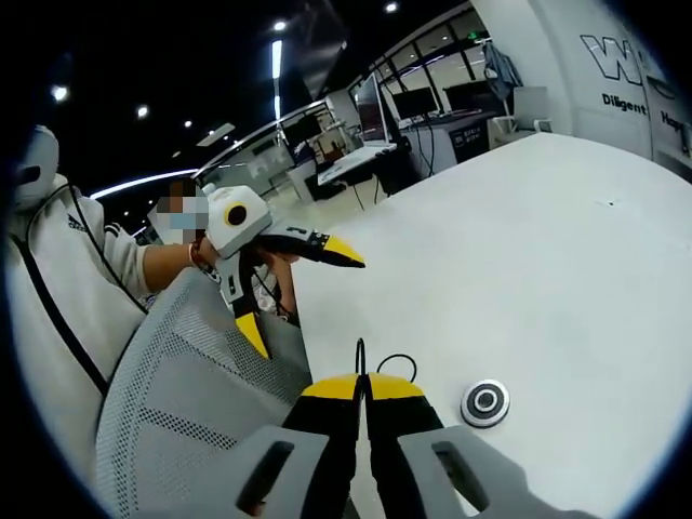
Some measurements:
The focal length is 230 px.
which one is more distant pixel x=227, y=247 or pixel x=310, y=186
pixel x=310, y=186
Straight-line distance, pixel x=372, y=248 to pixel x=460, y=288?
7.8 inches
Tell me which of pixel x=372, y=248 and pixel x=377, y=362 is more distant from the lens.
pixel x=372, y=248
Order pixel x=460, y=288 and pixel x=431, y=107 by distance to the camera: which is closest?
pixel x=460, y=288
